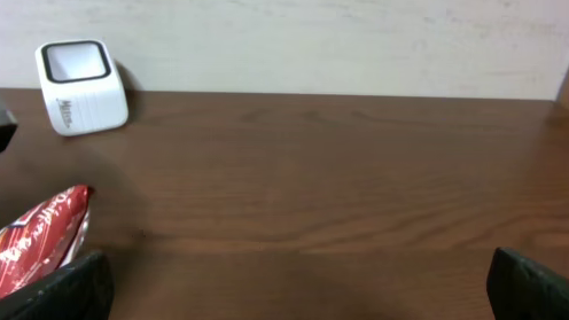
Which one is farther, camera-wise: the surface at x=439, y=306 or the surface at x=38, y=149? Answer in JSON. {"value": "surface at x=38, y=149"}
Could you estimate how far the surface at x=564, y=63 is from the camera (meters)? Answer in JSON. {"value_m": 0.614}
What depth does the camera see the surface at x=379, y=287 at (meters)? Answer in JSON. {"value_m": 0.297}
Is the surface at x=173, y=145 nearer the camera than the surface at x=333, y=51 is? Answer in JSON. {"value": true}
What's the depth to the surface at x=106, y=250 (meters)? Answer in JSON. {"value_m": 0.318}
